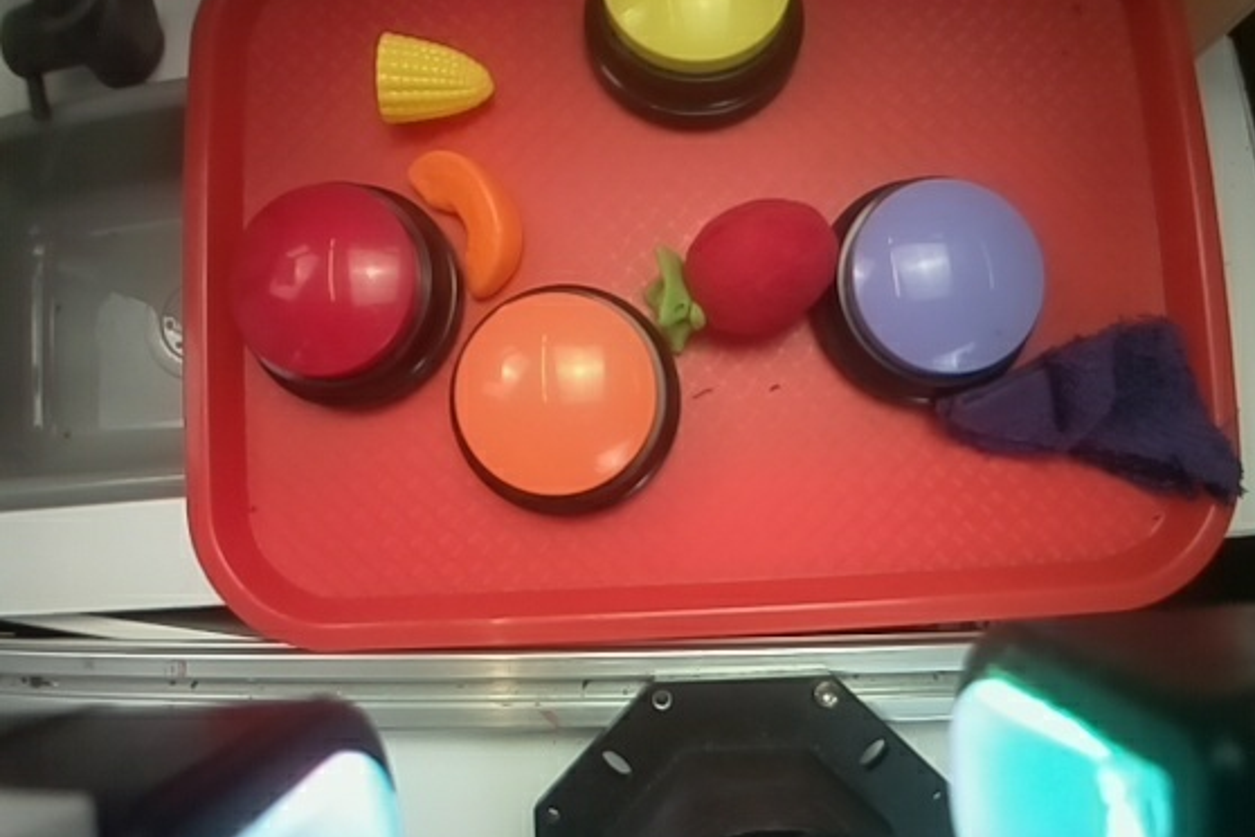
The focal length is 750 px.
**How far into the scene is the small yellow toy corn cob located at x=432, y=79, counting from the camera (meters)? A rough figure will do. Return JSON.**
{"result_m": 0.28}

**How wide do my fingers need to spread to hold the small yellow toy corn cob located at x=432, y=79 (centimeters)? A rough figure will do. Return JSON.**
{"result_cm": 3}

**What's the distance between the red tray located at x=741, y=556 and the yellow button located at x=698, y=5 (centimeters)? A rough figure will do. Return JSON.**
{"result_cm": 21}

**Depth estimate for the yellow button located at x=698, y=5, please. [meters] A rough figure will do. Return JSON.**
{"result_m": 0.26}

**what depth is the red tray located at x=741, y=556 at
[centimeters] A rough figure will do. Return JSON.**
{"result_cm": 29}

